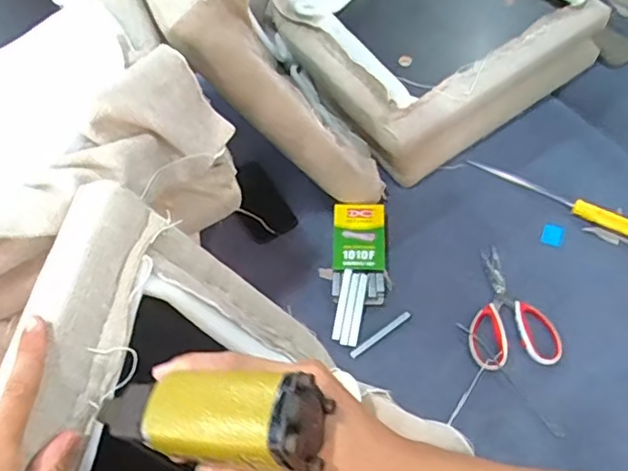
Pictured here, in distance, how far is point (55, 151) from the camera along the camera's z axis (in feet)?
1.521

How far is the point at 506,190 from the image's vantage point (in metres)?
0.909

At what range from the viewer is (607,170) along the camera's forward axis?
92.6cm

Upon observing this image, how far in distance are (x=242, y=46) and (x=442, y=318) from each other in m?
0.446

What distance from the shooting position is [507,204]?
0.896 m

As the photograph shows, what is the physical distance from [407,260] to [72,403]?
1.810 feet

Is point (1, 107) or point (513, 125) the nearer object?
point (1, 107)

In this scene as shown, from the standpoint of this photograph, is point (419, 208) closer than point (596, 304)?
No

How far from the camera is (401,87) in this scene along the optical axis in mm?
835

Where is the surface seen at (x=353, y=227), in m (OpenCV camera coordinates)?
(0.058, -0.011, 0.837)

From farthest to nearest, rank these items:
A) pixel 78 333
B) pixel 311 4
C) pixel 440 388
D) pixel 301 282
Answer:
1. pixel 311 4
2. pixel 301 282
3. pixel 440 388
4. pixel 78 333

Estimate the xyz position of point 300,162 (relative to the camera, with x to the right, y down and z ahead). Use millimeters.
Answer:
(-17, -95, 747)

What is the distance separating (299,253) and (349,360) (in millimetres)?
186

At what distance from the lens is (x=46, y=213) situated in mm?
432

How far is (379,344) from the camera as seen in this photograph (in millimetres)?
777

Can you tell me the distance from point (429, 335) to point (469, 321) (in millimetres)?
61

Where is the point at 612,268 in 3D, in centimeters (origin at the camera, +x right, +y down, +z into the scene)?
(43.1, 4.8, 82.0)

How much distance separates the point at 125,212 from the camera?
41.5cm

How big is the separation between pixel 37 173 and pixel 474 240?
1.989ft

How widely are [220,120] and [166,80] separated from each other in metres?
0.077

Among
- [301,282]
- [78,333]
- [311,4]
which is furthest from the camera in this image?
[311,4]

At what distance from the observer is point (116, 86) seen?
474mm
